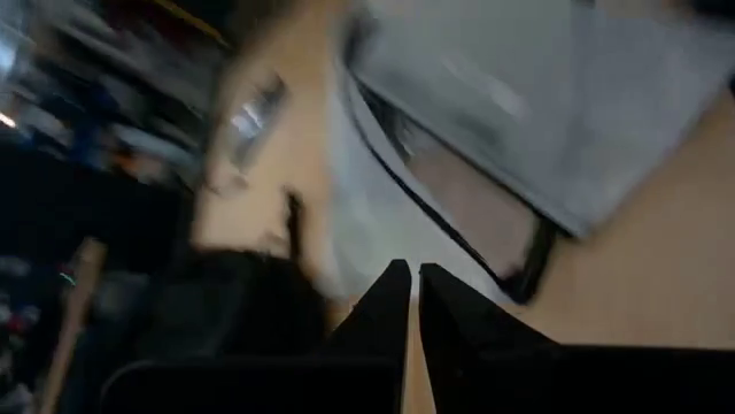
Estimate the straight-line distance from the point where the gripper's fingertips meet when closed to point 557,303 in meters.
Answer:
0.14

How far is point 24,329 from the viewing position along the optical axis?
2.16 meters

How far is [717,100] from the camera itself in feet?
0.58

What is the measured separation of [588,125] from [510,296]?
0.11 metres

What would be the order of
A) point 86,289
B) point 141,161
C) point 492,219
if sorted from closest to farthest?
1. point 492,219
2. point 86,289
3. point 141,161

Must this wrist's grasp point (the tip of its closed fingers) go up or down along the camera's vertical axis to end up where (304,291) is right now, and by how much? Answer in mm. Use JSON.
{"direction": "down", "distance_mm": 58}

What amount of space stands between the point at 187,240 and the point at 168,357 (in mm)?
288

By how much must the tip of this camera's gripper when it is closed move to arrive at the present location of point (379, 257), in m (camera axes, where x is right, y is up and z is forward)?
(-0.002, -0.021, 0.210)

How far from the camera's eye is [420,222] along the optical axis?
29.6cm

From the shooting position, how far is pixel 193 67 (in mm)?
4174

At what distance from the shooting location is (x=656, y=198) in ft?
0.60

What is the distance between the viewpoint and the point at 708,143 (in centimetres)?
17.5

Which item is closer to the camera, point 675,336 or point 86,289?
point 675,336

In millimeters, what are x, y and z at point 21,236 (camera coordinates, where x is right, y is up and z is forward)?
(-2548, -189, 2688)

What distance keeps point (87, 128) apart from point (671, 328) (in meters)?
4.01

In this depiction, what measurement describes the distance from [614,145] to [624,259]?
0.06 metres

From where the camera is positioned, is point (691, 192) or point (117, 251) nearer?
point (691, 192)

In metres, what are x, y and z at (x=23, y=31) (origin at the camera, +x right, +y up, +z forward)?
(-2.639, 1.359, 2.813)

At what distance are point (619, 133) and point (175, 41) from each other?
4791 millimetres

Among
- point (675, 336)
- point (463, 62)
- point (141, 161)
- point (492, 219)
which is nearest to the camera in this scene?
point (675, 336)

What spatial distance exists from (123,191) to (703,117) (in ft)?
12.87

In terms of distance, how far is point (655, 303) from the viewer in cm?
17.2

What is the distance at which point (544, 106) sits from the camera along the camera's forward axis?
246 mm

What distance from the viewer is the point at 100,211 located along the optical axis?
3.11 meters

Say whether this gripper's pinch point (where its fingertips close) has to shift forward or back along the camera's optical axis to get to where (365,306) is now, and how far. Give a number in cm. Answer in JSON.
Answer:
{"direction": "back", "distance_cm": 3.6}

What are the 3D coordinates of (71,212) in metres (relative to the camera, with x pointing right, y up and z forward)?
(-2.397, -0.014, 2.954)

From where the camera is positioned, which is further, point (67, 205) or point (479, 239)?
point (67, 205)
